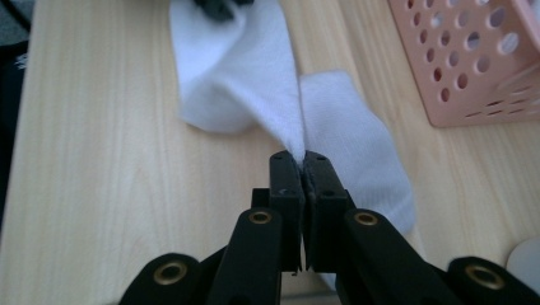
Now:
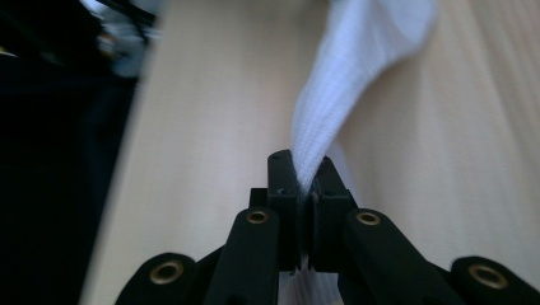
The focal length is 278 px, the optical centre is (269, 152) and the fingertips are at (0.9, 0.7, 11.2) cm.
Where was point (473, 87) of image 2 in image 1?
[338, 58]
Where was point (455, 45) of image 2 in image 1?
[325, 24]
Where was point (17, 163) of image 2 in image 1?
out of view
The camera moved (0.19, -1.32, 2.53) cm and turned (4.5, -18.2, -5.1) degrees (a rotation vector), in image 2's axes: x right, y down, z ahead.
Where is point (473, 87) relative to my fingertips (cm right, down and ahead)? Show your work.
Match in image 1: (338, 58)
Lens distortion: small
Without the rotation = (338, 58) rotated by (-4.5, 18.2, 5.1) degrees = (449, 81)
Parallax in x = 449 - 473 = -24 px
Pixels from centre = 449 - 269 = 180 px
Depth = (focal length * move right - pixels from centre * move ahead) / parallax = (278 * 0.19 - 180 * 2.53) / (-24) = (52.82 - 455.4) / (-24) = -402.58 / (-24) = 16.8 cm
Right of the camera = (x - centre x) * depth / focal length = (473 - 269) * 16.8 / 278 = 12.3 cm
Down from the camera = (y - centre y) * depth / focal length = (87 - 152) * 16.8 / 278 = -3.9 cm
From the fingertips = (right, down, depth) - fingertips = (12.3, -3.9, 16.8) - (0.9, 0.7, 11.2) = (11.4, -4.6, 5.6) cm
Is that point where the fingertips would close? no
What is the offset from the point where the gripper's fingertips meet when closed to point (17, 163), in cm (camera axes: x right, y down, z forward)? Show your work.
Match in image 1: out of view, so can't triangulate
Depth ~ 21.0 cm
Right of the camera ~ -19.3 cm
Down from the camera ~ 0.8 cm
From the fingertips = (right, down, depth) - fingertips = (-19.3, 0.8, 21.0) - (0.9, 0.7, 11.2) = (-20.2, 0.1, 9.8) cm
Is that point where the fingertips would close? no
